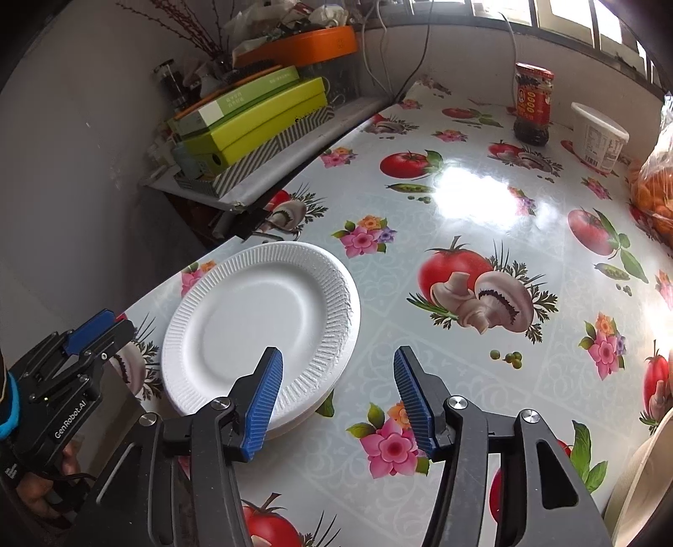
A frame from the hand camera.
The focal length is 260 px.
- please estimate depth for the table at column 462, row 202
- 238 mm
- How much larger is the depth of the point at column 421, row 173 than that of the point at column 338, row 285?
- 90 mm
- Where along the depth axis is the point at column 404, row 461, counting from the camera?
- 129 mm
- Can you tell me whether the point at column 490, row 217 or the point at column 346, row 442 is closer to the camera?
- the point at column 346, row 442
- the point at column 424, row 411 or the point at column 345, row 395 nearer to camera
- the point at column 424, row 411
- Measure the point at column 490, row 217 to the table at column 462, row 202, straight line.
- 35 mm
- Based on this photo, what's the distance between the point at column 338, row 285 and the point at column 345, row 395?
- 79 mm
